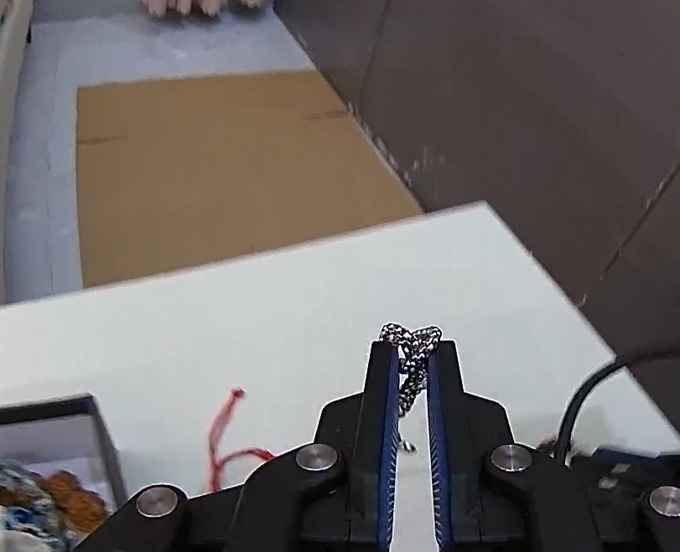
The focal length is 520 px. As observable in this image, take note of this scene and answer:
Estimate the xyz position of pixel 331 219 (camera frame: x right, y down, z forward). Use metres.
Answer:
(-0.017, -0.112, 1.016)

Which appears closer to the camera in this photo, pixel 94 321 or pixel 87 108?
pixel 94 321

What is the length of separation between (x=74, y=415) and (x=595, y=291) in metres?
0.735

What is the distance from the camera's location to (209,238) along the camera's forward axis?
0.924 metres

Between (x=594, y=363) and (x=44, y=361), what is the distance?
33.6cm

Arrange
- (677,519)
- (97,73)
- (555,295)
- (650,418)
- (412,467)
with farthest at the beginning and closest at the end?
1. (97,73)
2. (555,295)
3. (650,418)
4. (412,467)
5. (677,519)

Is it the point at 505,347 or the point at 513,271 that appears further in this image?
the point at 513,271

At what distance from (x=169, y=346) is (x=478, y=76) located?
776mm

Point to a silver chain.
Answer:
[409,342]

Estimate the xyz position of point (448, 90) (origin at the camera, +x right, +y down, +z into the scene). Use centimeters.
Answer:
(20.4, -35.6, 92.9)

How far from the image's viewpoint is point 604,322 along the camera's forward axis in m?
0.721

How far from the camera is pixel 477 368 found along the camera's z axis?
0.301 m

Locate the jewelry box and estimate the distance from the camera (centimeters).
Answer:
[2,487], 17.0 centimeters

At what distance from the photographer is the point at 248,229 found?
96.0 cm

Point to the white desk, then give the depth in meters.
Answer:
(205, 337), 0.281 meters

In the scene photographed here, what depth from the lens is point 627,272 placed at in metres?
0.663

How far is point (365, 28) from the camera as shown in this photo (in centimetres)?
114.5

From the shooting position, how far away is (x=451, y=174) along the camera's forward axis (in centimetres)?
97.8

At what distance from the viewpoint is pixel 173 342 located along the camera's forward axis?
27.5 centimetres

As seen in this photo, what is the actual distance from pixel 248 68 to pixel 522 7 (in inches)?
33.59
